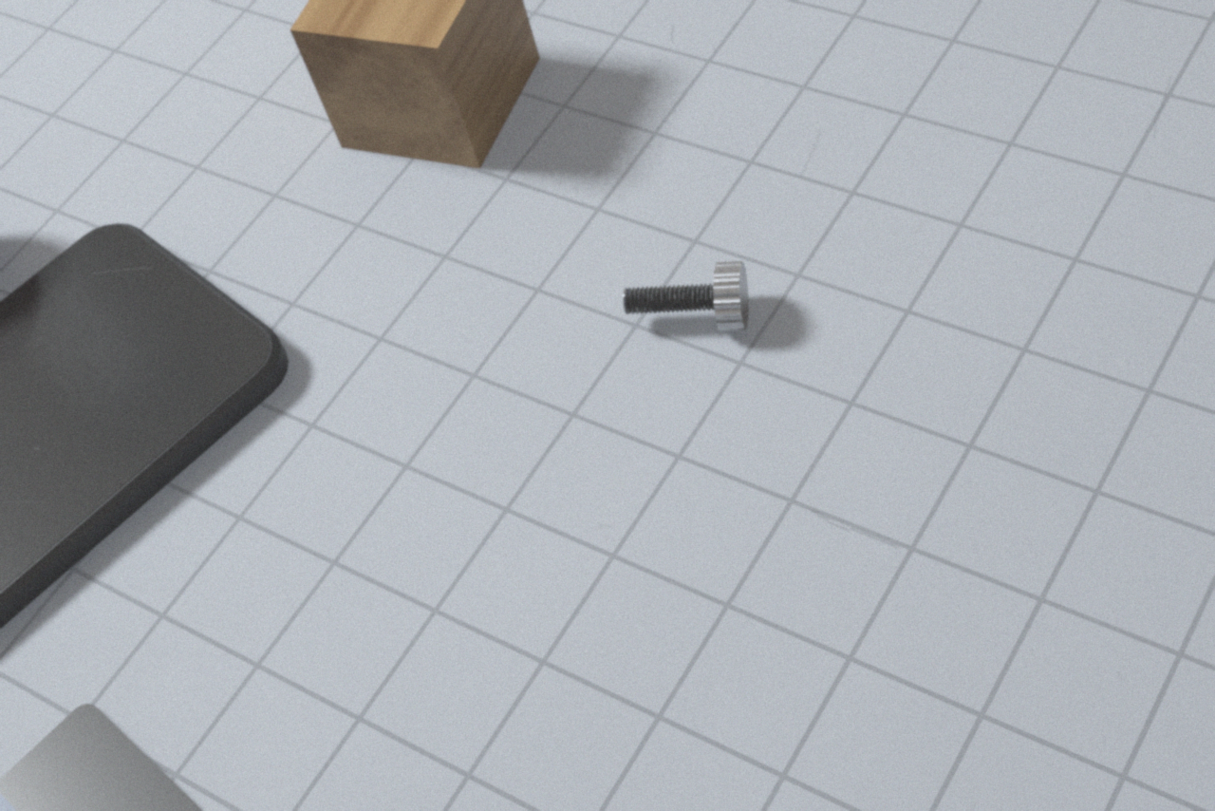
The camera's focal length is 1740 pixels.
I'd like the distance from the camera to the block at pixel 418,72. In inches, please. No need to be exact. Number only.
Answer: 15
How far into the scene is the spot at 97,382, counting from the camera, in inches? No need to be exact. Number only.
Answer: 15
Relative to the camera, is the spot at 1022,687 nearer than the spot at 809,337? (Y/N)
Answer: Y
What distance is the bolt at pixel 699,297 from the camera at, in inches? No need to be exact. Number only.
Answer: 14
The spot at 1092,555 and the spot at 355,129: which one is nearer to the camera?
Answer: spot at 1092,555
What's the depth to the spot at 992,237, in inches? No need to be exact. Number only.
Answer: 15
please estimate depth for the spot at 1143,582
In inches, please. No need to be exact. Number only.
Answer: 12
